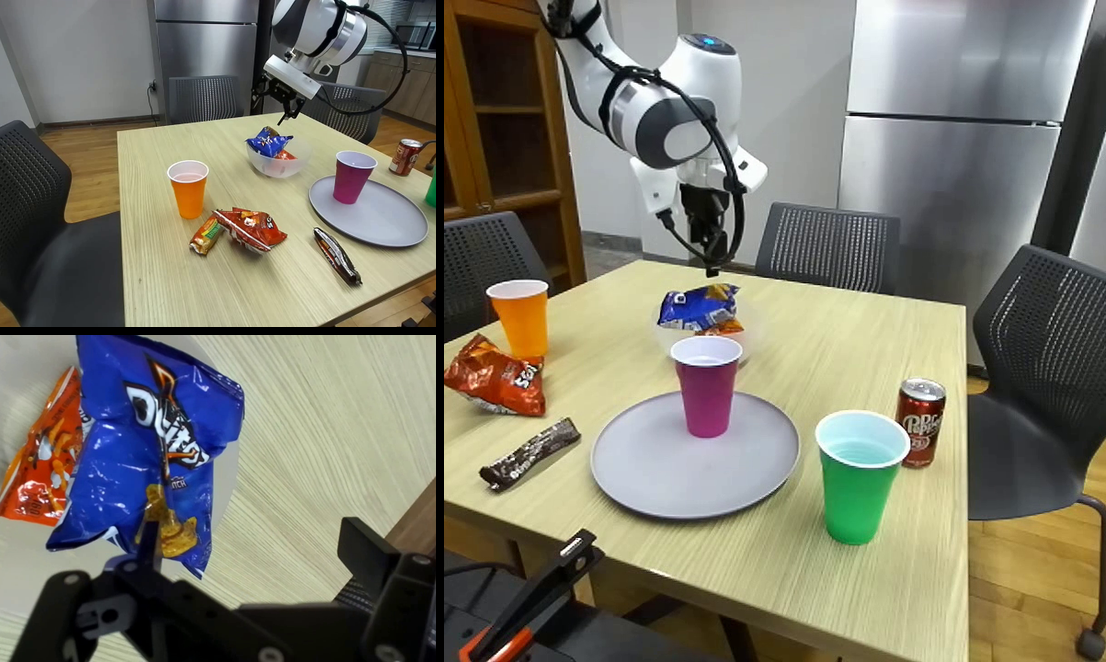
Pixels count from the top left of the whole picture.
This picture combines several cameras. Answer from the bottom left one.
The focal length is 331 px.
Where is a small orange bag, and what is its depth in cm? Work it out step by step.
Position in the image: (40, 475)
Edges: (25, 521), (75, 367)
Size in the image = sqrt((75 - 25)^2 + (521 - 367)^2) = 162 px
Real size: about 11.6 cm
Depth = focal length * real size / size in the image = 331 * 11.6 / 162 = 23.7 cm
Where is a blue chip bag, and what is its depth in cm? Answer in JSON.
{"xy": [113, 471], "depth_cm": 18.9}
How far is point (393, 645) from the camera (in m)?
0.070
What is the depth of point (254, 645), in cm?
7.2
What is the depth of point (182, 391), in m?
0.179
